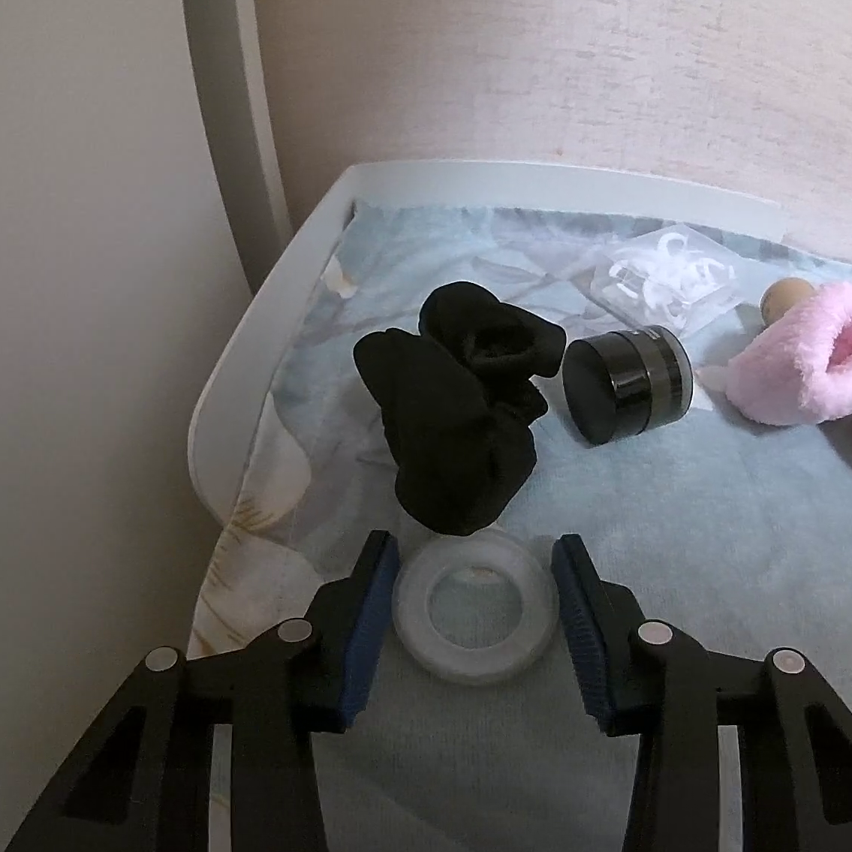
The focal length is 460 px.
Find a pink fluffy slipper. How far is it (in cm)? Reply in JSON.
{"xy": [822, 360], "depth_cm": 13.4}
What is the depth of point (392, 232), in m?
0.224
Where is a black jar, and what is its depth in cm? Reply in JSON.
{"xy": [627, 383], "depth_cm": 13.5}
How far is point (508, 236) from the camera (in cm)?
23.1
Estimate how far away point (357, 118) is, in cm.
18.5
